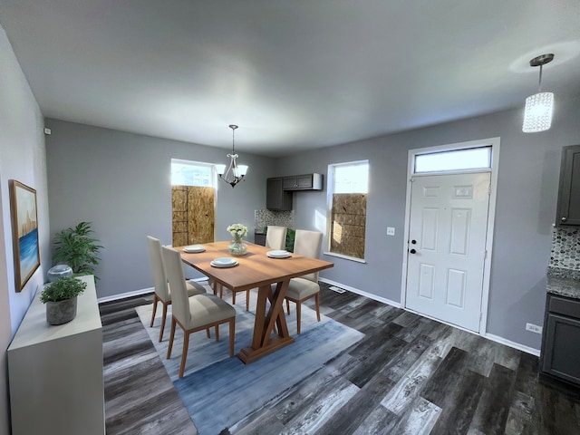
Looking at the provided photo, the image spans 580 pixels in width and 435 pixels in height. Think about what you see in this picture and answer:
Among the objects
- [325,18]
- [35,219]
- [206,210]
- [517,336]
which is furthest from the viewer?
[206,210]

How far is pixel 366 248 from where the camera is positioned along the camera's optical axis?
13.0ft

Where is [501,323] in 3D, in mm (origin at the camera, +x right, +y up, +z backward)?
(2361, -1178, -2697)

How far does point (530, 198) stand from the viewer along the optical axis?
249 centimetres

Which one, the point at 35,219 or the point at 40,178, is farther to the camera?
the point at 40,178

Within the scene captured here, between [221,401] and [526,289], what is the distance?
10.3ft

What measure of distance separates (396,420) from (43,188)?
421 centimetres

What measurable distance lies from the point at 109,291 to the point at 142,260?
1.95 feet

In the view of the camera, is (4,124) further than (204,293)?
No

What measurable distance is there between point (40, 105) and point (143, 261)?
2.32 m

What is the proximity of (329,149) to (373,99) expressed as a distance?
210cm

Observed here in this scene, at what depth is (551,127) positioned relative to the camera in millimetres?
2350

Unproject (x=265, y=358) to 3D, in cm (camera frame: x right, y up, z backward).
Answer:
(-24, -137, -236)

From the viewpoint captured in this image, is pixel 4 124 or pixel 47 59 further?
pixel 47 59

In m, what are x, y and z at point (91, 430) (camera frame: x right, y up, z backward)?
(-1.16, -1.24, -1.41)

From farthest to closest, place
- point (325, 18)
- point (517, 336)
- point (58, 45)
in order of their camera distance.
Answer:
point (517, 336) → point (58, 45) → point (325, 18)

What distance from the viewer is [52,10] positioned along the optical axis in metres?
1.31

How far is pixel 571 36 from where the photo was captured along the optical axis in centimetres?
144

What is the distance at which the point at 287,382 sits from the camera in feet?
6.68

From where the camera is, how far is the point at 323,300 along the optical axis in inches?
148

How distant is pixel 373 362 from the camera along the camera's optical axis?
2334 millimetres

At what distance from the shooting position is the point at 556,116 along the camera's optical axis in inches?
91.8

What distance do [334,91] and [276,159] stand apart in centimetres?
345
